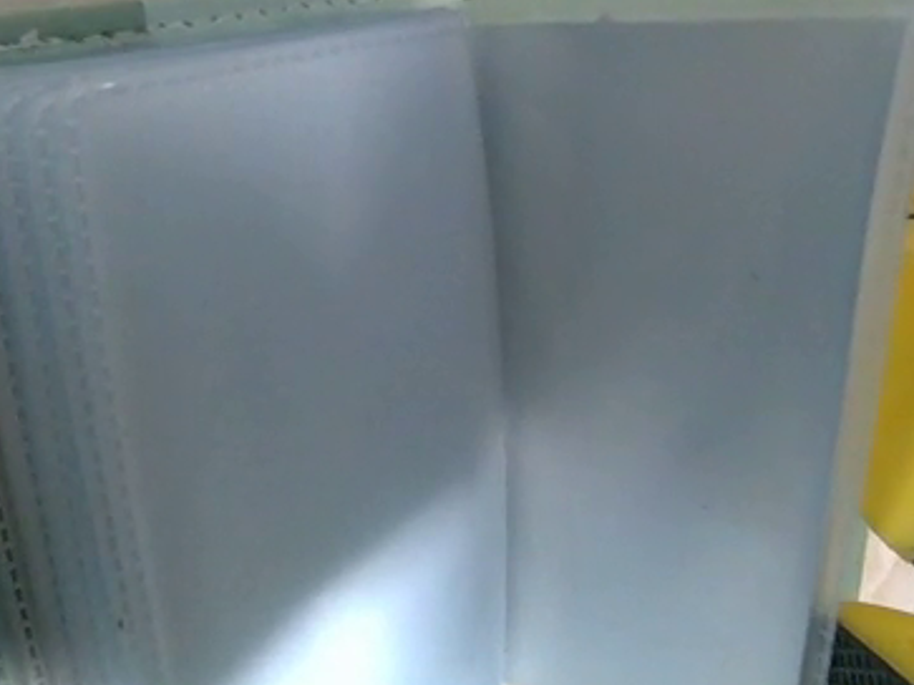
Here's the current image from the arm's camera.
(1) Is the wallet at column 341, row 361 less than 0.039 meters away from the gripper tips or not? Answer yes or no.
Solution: yes
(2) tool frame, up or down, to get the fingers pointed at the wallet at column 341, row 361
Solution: up
